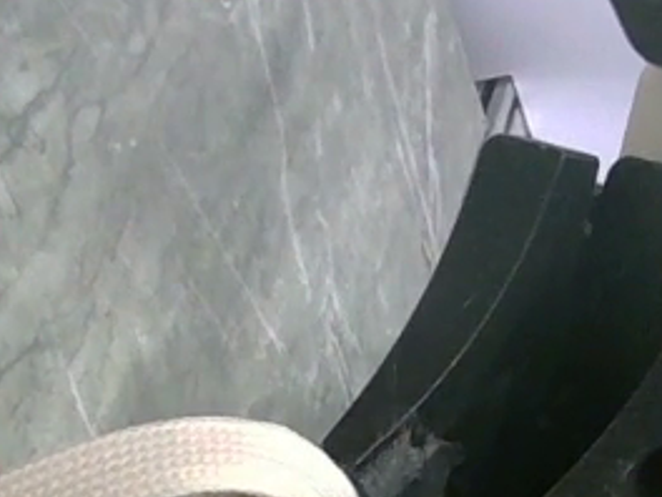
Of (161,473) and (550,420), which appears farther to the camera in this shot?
(550,420)

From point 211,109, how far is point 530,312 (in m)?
0.20

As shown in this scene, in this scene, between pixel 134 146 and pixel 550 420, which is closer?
pixel 550 420

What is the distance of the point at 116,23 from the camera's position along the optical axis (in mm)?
326

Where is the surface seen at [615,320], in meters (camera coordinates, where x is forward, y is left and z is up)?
(0.184, -0.049, -0.012)

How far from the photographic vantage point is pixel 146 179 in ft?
1.07

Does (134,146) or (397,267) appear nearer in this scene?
(134,146)

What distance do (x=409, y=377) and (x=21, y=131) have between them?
0.469 ft

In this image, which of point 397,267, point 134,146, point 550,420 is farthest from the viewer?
point 397,267

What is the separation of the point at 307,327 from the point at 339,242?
0.05m

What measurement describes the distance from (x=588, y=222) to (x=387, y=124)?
1.061 feet

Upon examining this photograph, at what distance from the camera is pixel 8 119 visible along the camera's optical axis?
277mm

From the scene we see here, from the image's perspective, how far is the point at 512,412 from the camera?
188 mm

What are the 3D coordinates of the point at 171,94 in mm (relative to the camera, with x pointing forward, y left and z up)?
(348, 48, 46)

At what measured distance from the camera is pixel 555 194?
186 mm

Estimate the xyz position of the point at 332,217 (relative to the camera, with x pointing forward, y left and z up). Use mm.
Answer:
(439, -1, 11)

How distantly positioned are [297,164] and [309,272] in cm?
4.1

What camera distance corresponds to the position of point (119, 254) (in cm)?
30.8

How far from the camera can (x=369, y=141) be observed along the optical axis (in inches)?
19.26

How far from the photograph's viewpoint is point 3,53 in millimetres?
281

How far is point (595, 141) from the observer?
0.73m

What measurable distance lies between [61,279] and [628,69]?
0.50m

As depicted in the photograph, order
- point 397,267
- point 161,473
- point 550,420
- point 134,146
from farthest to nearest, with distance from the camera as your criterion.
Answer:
point 397,267
point 134,146
point 550,420
point 161,473
